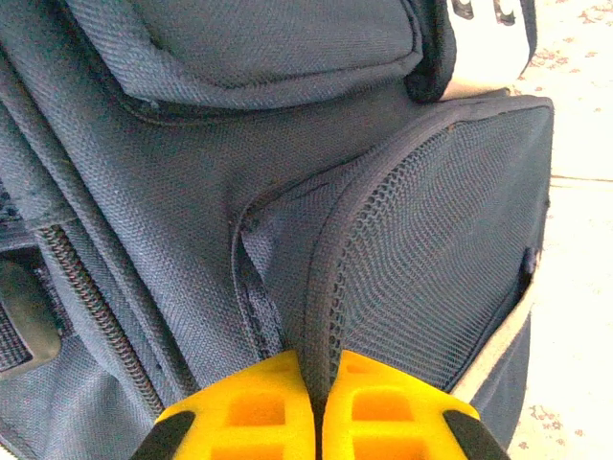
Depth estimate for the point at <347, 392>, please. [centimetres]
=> 6.9 centimetres.
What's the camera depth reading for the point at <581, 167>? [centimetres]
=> 63.9 centimetres.
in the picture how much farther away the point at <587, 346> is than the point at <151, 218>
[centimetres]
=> 50.4 centimetres.
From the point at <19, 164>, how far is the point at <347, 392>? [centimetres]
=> 8.8 centimetres.
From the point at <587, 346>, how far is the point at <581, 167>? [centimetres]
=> 29.8 centimetres.
